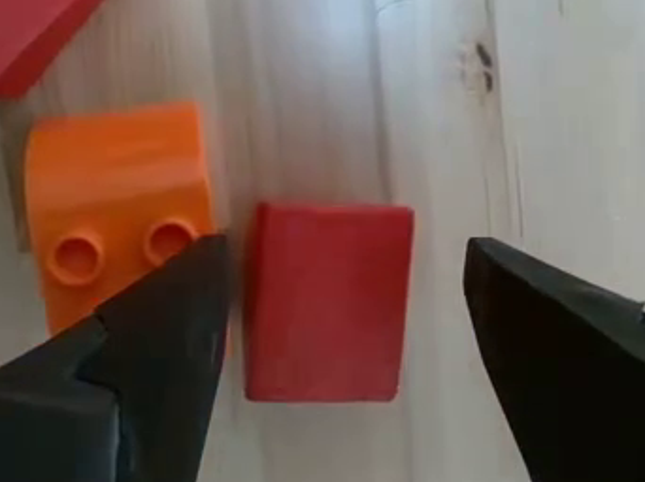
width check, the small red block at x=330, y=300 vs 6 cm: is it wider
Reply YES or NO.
NO
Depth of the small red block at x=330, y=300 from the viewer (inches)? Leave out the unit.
4.3
